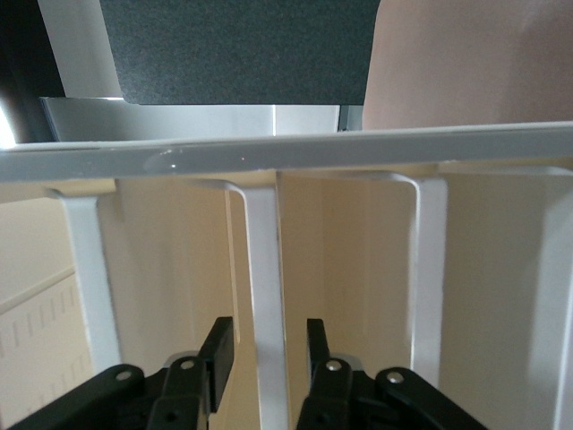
| depth reading for the white handle bar near (x=263, y=269) (inches) | 5.3 |
| pixel (x=432, y=328) distance from the white handle bar near (x=263, y=269) (inches) | 3.0 |
| front-most of pixel (x=143, y=223), pixel (x=527, y=20) | pixel (x=143, y=223) |
| d(pixel (x=450, y=59), pixel (x=549, y=298)) (inches) | 8.8 |
| larger camera distance pixel (x=432, y=328) or pixel (x=185, y=245) | pixel (x=185, y=245) |
